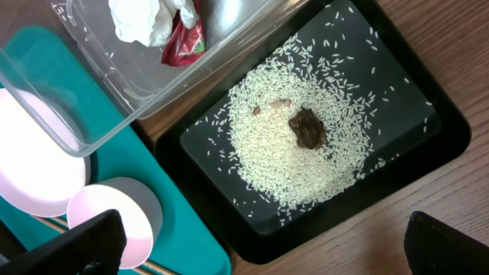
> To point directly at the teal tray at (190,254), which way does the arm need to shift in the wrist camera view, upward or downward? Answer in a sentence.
For the fingers to point right at the teal tray, the wrist-cam view says move down.
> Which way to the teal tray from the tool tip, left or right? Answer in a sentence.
For alignment with the teal tray, the direction of travel is left.
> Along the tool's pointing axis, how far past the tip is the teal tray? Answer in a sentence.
Depth-wise, along the approach, the teal tray lies in front of the fingers by 219 millimeters.
